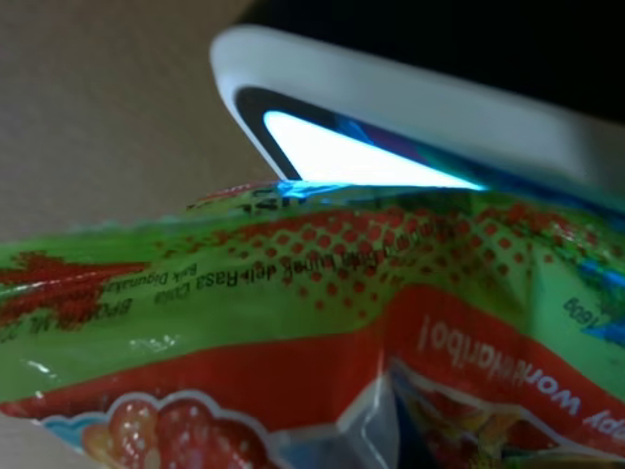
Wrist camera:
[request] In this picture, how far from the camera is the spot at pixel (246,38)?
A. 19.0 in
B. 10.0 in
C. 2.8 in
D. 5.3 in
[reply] C
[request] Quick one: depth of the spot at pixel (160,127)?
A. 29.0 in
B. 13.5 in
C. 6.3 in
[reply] C
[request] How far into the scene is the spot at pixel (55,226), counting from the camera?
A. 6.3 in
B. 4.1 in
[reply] A
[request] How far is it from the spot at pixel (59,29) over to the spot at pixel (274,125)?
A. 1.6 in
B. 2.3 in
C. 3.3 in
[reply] C
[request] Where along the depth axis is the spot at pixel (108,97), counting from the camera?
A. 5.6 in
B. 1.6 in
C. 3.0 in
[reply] A
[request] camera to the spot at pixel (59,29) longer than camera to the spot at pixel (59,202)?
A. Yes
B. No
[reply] B
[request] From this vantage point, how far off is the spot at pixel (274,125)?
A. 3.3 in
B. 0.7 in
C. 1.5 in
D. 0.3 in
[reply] A
